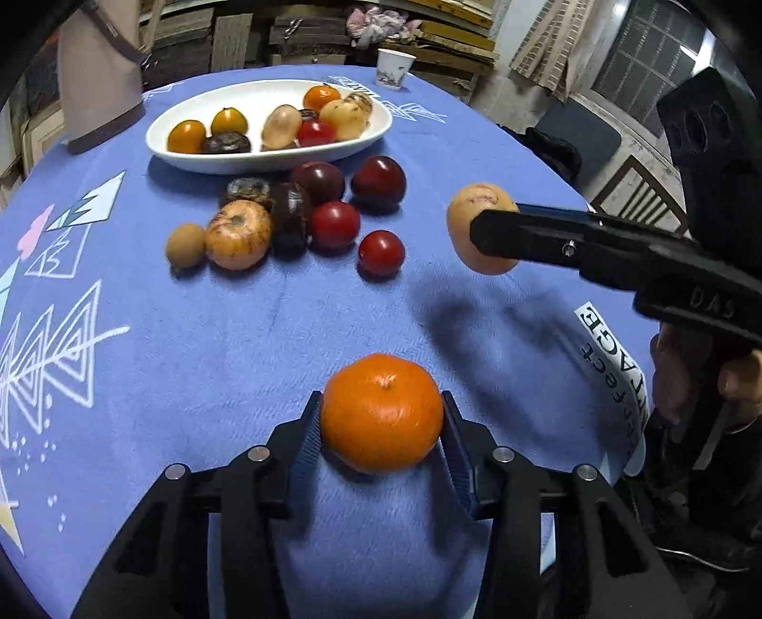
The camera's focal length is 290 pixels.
With the gripper opened to 2 centimetres, will the orange tangerine fit between the fingers? Answer yes or no.
Answer: no
Find the depth of the blue tablecloth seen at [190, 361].
Answer: It's roughly 12.1 centimetres from the lens.
How much distance separates the camera from the orange tangerine?
Answer: Looks like 9.2 centimetres.
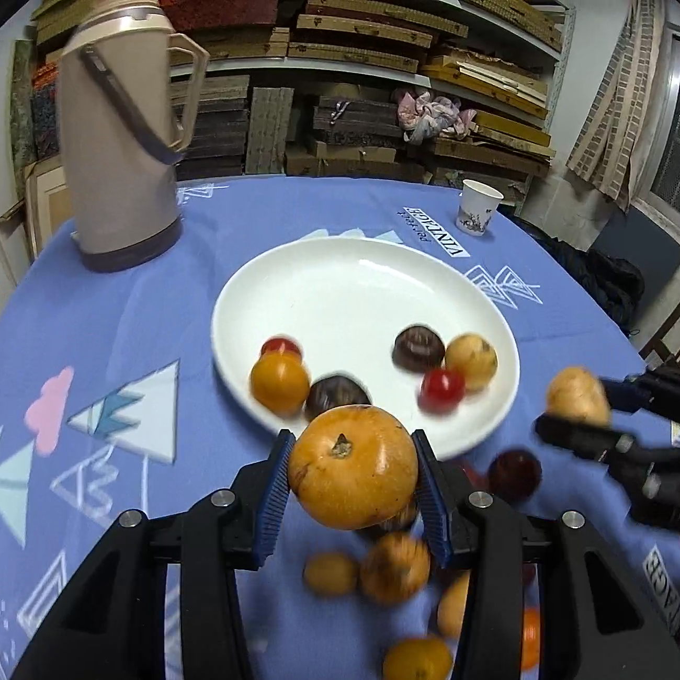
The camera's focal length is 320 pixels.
With the gripper opened to 6 centimetres, will the large orange fruit seen at [353, 466] fit between the fingers? Answer yes or no.
Answer: yes
Find the depth of the white plate.
Answer: It's roughly 32.3 centimetres from the lens.
How much distance separates the camera from the large orange fruit seen at [353, 466]?
Answer: Looks like 9.4 centimetres.
